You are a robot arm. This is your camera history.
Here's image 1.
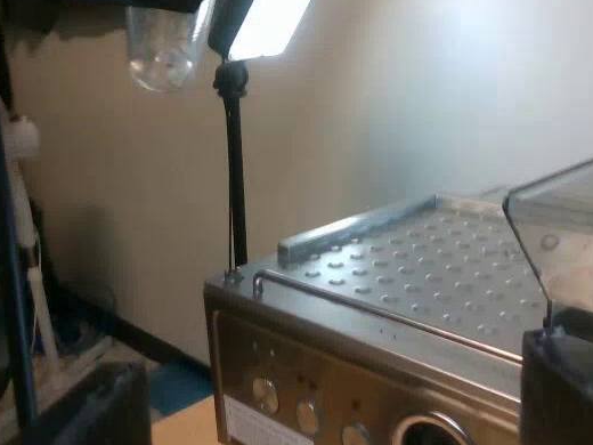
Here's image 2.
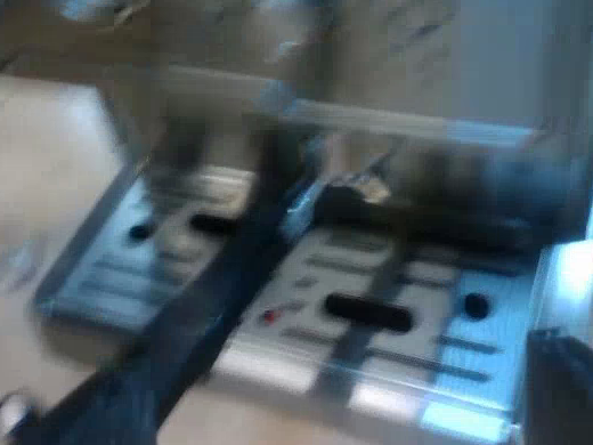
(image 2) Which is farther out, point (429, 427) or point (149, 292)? point (149, 292)
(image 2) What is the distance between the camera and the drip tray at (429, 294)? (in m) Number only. 0.38
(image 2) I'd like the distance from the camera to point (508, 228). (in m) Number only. 0.40
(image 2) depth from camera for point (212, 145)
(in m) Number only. 0.45
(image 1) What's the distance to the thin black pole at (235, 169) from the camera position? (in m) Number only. 1.21
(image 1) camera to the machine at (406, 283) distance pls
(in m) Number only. 0.35
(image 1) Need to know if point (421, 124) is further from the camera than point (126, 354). No.
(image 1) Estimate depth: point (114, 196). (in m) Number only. 2.19
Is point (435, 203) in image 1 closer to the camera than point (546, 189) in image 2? No.
